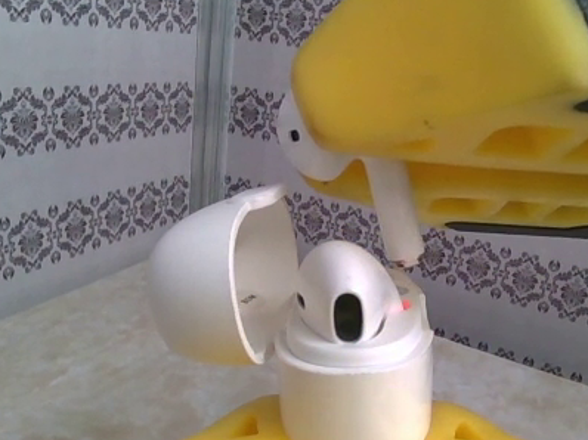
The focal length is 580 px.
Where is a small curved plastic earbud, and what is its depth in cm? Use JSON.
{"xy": [347, 296], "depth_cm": 7.8}
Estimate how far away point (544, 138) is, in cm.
7.7
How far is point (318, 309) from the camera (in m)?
0.079
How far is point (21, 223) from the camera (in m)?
0.622
